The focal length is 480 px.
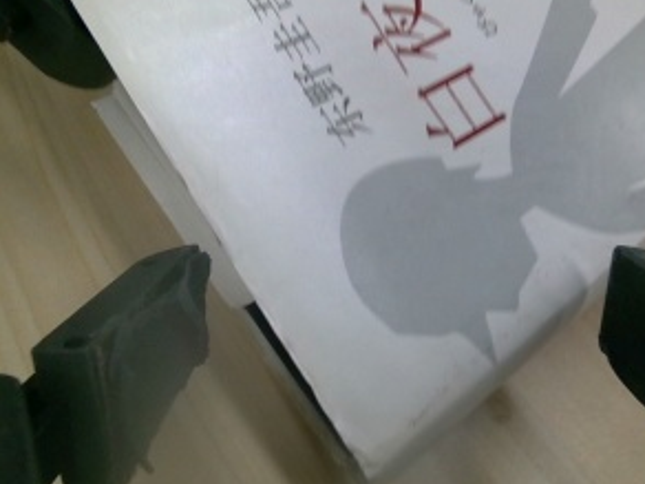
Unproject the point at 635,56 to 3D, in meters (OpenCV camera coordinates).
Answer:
(0.067, -0.040, 0.097)

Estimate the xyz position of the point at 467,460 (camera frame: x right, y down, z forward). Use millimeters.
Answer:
(36, 54, 115)

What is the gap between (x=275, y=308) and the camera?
0.263 feet

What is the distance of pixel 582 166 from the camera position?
9.0 cm

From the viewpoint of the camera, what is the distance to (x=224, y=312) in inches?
5.29

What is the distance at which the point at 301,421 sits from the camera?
120 mm

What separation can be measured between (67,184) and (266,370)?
0.087 meters

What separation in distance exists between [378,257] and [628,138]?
0.059m

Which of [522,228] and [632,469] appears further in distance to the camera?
[632,469]

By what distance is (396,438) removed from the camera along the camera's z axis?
8.3 centimetres

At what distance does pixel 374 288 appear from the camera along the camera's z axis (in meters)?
0.079

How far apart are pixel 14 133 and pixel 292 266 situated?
13.5 cm

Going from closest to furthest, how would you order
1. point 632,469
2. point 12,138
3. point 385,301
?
1. point 385,301
2. point 632,469
3. point 12,138

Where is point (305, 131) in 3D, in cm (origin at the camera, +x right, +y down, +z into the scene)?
(-0.3, -2.2, 9.4)

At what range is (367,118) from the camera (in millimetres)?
97

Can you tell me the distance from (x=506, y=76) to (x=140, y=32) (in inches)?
2.88

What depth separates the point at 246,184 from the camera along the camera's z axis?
3.29 inches

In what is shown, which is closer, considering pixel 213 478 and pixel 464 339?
pixel 464 339

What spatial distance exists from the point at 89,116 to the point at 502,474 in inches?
6.58

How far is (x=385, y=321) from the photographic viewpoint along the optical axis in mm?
78

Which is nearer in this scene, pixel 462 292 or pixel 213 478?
pixel 462 292

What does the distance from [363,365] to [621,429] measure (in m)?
0.083

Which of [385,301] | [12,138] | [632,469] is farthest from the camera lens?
[12,138]
